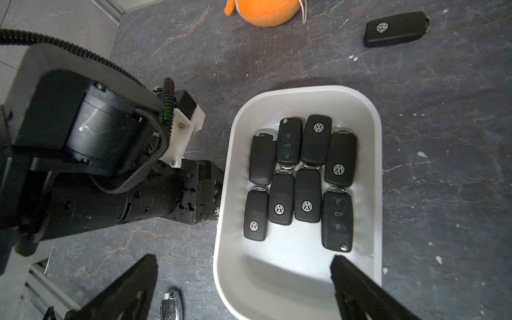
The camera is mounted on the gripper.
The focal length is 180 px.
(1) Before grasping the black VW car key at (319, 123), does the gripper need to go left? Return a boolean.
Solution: False
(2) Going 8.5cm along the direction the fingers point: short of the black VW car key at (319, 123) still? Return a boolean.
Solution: True
